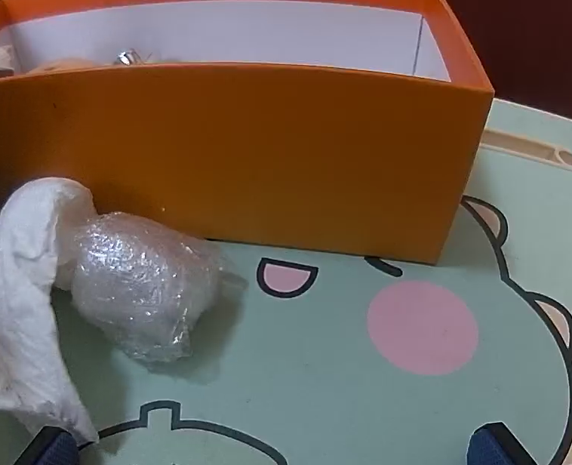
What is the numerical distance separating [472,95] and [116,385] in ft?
0.405

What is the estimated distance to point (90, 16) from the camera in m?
0.223

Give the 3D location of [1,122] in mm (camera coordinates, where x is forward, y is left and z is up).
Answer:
(128, 91, 39)

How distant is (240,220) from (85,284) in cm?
5.5

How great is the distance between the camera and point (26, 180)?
5.69 inches

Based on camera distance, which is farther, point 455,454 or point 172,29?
point 172,29

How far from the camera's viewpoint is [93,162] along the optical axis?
0.451 ft

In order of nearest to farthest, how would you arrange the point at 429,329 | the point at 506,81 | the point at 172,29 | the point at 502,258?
the point at 429,329 → the point at 502,258 → the point at 172,29 → the point at 506,81

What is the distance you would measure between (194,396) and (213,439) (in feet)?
0.046

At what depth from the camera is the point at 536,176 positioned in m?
0.199

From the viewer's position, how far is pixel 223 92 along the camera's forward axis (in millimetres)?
117

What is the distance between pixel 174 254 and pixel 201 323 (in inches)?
1.08

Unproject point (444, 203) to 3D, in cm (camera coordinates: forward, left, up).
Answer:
(13.5, -4.7, 1.0)

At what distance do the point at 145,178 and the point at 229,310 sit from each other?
4.9 cm

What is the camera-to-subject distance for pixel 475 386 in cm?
12.2

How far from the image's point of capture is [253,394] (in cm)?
12.0

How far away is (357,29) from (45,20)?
6.81 inches

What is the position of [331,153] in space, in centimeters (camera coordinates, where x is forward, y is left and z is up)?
(12.7, -1.3, 2.2)

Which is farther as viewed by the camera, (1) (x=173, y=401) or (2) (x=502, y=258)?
(2) (x=502, y=258)

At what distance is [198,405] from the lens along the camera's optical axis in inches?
4.62

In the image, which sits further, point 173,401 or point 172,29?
point 172,29

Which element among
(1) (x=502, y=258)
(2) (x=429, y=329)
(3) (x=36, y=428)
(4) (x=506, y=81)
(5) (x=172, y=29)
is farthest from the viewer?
(4) (x=506, y=81)

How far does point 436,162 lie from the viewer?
0.124m
